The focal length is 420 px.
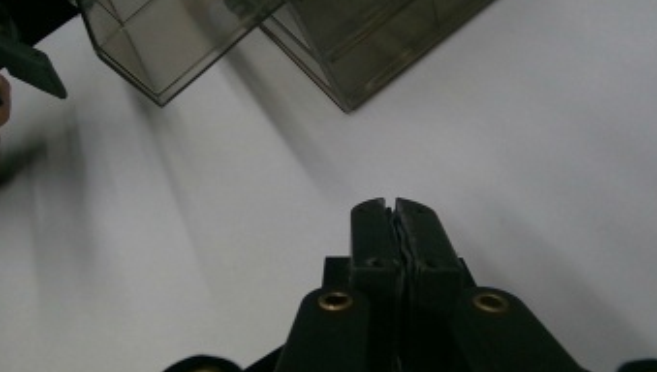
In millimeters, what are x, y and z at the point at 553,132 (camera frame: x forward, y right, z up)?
(173, 94, 22)

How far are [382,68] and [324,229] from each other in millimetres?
87

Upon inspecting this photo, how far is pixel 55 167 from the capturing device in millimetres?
314

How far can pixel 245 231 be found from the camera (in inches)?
8.39

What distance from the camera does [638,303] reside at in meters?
0.130

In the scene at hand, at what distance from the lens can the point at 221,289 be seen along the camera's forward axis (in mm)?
201

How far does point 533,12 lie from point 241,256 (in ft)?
0.620

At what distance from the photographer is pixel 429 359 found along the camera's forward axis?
7.5 centimetres

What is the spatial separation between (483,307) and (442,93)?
155 mm

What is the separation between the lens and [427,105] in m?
0.206

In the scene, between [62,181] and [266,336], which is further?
[62,181]

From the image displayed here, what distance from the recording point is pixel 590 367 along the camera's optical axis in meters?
0.128

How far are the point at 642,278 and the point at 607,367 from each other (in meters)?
0.032

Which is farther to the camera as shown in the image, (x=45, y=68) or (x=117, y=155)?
(x=117, y=155)

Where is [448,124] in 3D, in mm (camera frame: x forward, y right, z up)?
(195, 56, 28)

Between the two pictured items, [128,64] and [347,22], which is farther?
[347,22]

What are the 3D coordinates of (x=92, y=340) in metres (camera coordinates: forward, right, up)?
(0.220, -0.122, -0.080)

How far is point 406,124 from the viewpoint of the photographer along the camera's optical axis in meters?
0.205

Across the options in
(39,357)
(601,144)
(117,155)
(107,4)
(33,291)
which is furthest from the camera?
(117,155)

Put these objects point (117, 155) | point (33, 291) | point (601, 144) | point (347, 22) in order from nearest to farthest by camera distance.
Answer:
point (601, 144), point (347, 22), point (33, 291), point (117, 155)

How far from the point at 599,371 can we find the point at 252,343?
13.0 cm

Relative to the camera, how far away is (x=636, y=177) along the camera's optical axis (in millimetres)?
151

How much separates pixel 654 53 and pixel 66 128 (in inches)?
14.78
